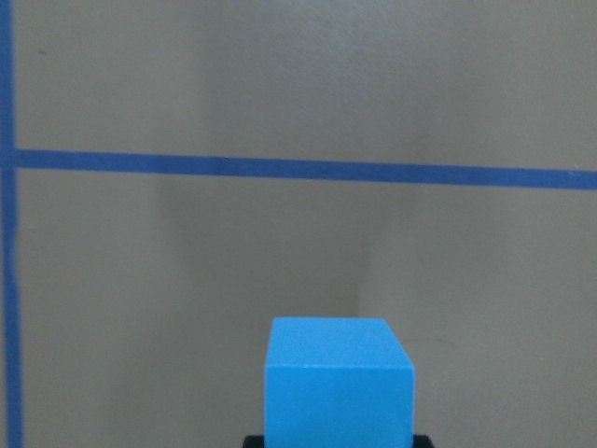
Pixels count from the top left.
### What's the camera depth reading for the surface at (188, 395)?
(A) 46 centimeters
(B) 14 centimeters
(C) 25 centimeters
(C) 25 centimeters

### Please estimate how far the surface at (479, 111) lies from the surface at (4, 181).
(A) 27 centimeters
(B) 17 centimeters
(A) 27 centimeters

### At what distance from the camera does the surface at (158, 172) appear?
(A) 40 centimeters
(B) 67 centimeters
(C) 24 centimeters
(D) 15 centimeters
(C) 24 centimeters

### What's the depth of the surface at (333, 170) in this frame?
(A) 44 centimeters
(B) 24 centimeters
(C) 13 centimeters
(B) 24 centimeters

